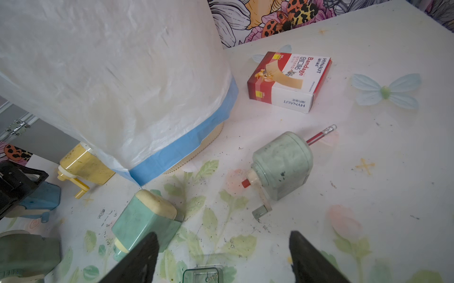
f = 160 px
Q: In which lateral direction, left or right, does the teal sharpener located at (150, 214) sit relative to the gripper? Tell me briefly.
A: Left, no doubt.
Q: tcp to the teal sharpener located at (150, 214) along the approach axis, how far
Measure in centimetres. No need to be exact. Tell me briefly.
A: Roughly 9 centimeters ahead of the tips.
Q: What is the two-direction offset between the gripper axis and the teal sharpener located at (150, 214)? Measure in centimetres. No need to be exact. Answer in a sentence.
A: Go 10 centimeters left and 8 centimeters down.
